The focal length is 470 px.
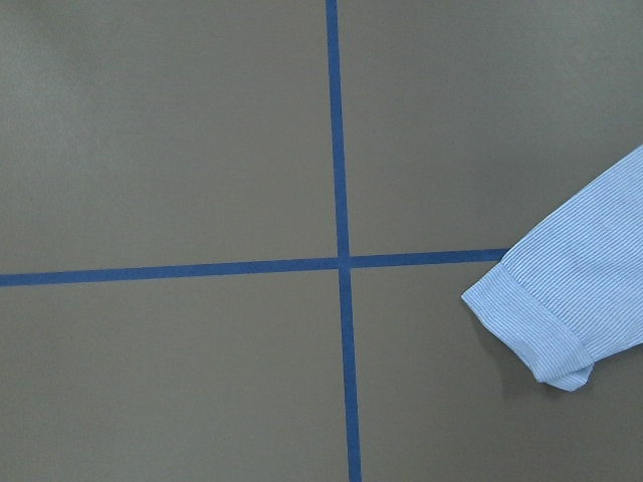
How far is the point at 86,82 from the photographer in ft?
1.350

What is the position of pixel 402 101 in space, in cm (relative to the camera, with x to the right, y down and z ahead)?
(7.0, -12.3, 40.7)

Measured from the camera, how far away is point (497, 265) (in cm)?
38.4

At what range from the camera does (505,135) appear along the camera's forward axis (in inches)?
15.82

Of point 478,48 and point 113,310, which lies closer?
point 113,310

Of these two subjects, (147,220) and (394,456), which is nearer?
(394,456)

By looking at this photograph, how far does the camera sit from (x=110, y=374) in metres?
0.380

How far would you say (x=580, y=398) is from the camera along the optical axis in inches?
14.70

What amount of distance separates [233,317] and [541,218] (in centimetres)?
27.0

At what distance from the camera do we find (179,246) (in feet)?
1.287

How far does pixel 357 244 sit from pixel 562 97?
0.723 feet

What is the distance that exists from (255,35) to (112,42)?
0.422ft

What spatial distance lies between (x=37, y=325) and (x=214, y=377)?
153 millimetres

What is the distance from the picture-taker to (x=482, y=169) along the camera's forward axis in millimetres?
398

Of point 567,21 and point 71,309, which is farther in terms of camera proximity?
point 567,21

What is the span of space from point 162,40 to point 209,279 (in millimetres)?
218

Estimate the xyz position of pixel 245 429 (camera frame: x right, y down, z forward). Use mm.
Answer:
(-61, 148, 373)

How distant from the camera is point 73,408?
0.377 m

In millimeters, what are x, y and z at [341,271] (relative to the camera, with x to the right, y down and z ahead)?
(16, 23, 389)

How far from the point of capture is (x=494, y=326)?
1.220 feet
